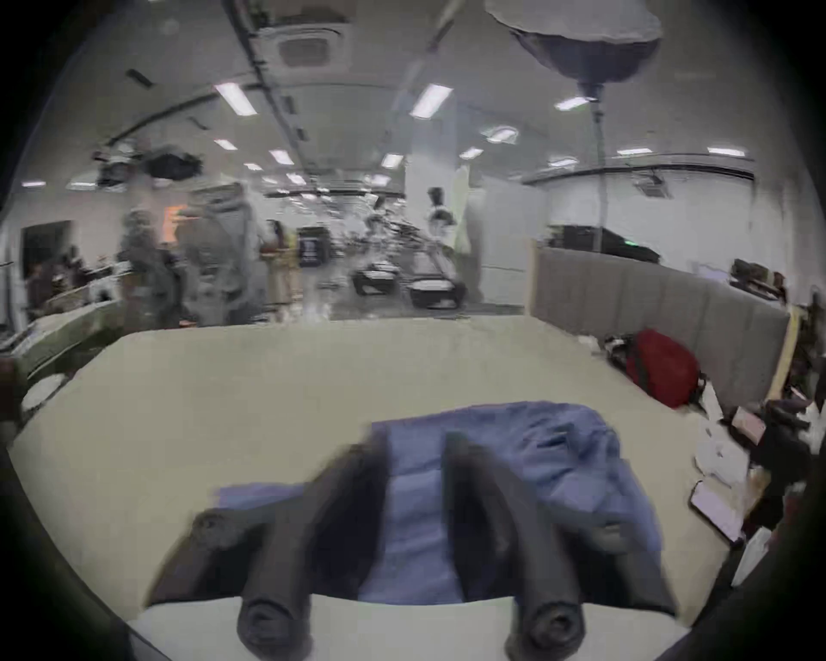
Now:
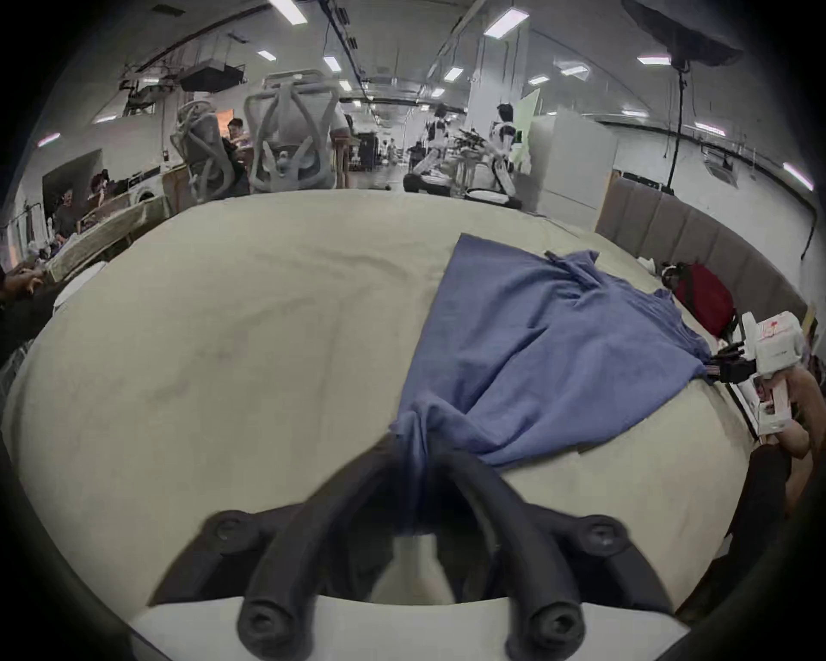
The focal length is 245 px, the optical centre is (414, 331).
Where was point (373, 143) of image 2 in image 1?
[325, 236]
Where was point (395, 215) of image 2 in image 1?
[274, 380]
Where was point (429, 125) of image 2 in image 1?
[368, 219]
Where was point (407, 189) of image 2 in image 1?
[353, 287]
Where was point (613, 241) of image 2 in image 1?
[549, 319]
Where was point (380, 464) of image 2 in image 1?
on the gripper
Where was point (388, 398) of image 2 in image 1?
out of view
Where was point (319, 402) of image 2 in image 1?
out of view
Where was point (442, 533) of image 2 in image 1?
on the gripper
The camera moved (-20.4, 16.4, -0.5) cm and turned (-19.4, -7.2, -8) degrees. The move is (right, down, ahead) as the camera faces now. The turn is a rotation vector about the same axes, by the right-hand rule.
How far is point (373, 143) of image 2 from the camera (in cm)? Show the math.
Same point in image 1: (325, 236)
Lens distortion: too large to triangulate
Depth ≈ 533.2 cm
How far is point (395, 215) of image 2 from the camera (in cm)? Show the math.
Same point in image 1: (274, 380)
Lens distortion: too large to triangulate
Depth ≈ 52.4 cm
